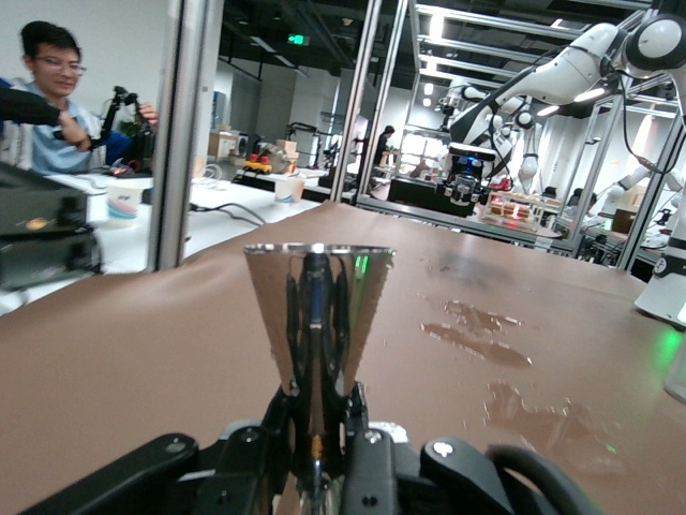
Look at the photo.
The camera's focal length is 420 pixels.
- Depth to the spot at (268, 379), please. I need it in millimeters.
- 414 mm
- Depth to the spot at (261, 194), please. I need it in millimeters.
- 1628 mm
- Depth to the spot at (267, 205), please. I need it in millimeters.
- 1409 mm
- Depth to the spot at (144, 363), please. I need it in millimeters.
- 394 mm
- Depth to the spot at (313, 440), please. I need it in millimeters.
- 125 mm
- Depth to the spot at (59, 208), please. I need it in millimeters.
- 531 mm
